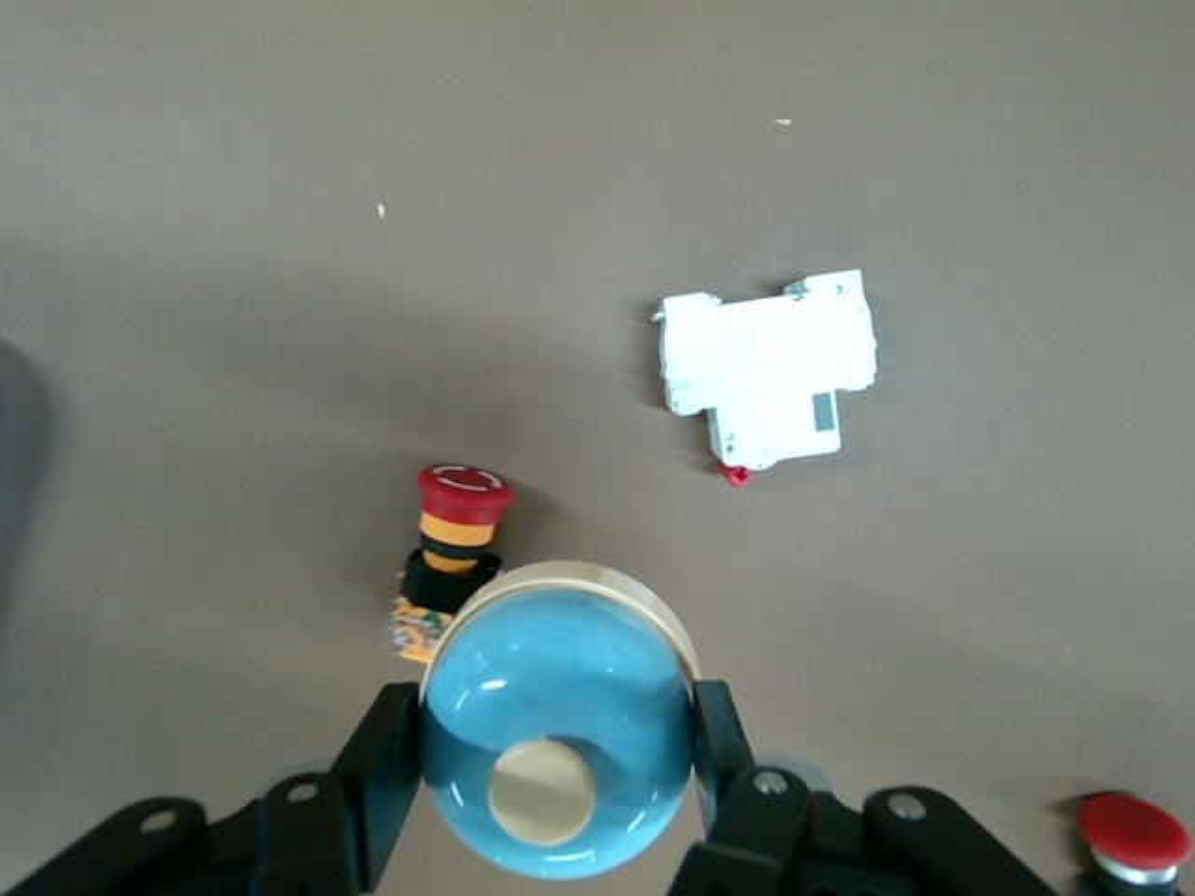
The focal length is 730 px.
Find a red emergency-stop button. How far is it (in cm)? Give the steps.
Location: (467, 495)
Endpoints: (422, 495), (512, 495)
Apparent span = 512 − 422 = 90 px
Physical span ≈ 3.5 cm
Distance = focal length × physical span / apparent span = 730 × 3.5 / 90 = 28.4 cm
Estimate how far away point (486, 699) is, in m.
0.14
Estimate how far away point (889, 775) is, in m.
0.32
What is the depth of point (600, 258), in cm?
29.7
